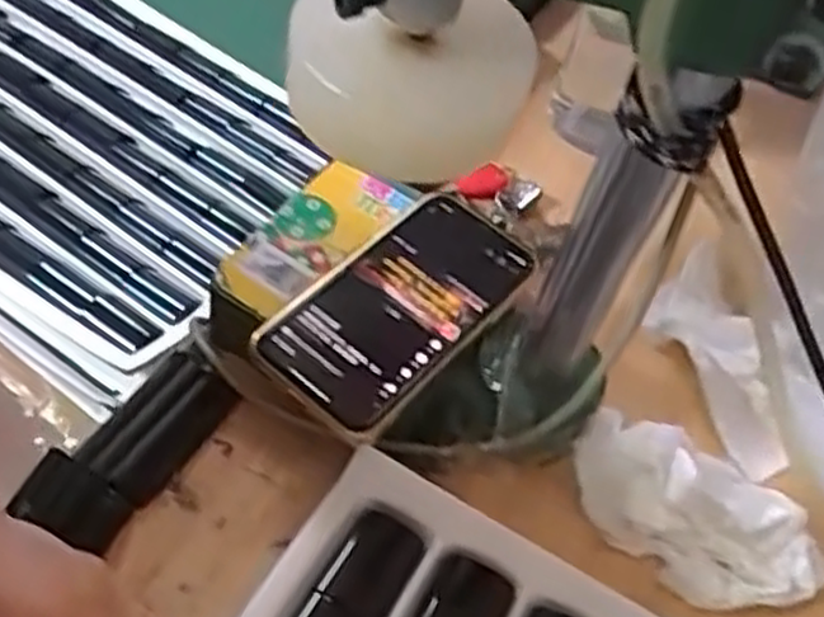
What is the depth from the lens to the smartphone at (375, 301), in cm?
45.7
